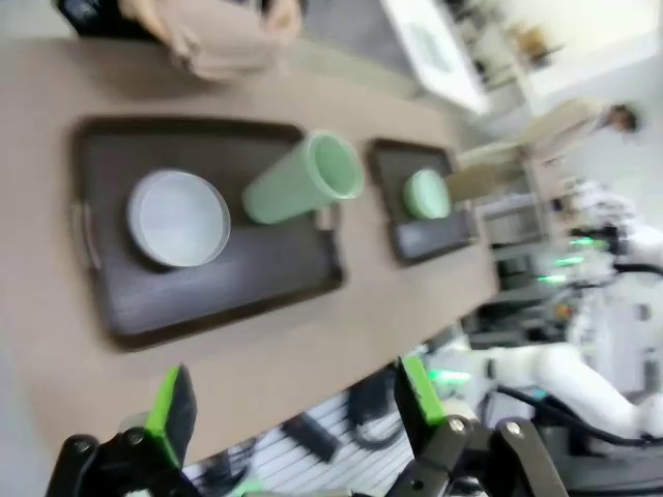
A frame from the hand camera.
> Let me know the depth of pixel x=500, y=123.
(A) 2.28 metres
(B) 3.62 metres
B
> What distance separates pixel x=453, y=353 from the camera?
(A) 0.65 metres
(B) 1.06 metres
B
> Pixel x=531, y=138 or pixel x=176, y=325, farther from camera?
(A) pixel x=176, y=325
(B) pixel x=531, y=138
B
> Which has the larger depth value, pixel x=113, y=386 or pixel x=547, y=291?
(A) pixel x=547, y=291
(B) pixel x=113, y=386
A
> Can you tell if pixel x=489, y=312 is more than 1 metre away from the camera?
(A) No
(B) Yes
B
